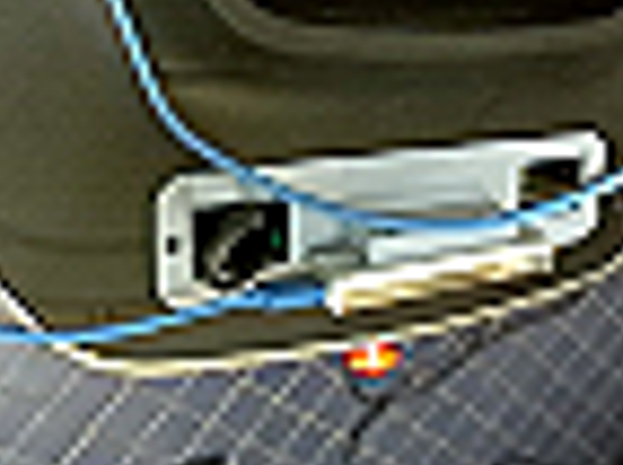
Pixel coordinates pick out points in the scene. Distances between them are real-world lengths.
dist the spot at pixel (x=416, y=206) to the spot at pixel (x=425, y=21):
7.7cm.
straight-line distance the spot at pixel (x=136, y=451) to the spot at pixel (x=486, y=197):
51.1cm.
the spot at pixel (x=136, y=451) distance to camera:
73.8cm.
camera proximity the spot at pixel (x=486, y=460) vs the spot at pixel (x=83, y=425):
The spot at pixel (x=83, y=425).
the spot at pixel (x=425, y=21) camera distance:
28.7cm.
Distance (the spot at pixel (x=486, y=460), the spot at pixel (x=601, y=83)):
74.2cm.
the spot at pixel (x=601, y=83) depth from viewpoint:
35.5cm.
